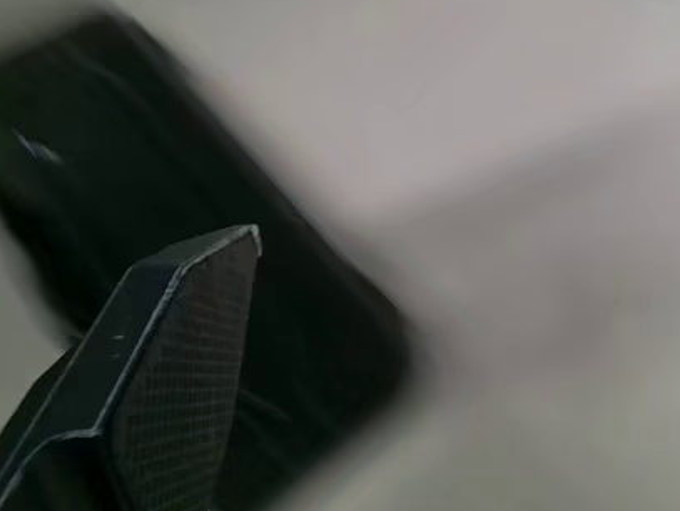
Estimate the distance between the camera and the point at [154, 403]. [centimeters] about 6.9 cm
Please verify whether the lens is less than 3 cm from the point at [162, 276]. no
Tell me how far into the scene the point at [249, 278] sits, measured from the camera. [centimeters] about 10.0 cm
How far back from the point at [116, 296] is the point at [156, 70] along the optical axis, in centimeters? about 19.2 cm
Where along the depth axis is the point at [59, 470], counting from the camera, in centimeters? about 6.0 cm
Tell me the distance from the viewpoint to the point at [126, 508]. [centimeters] about 6.5 cm
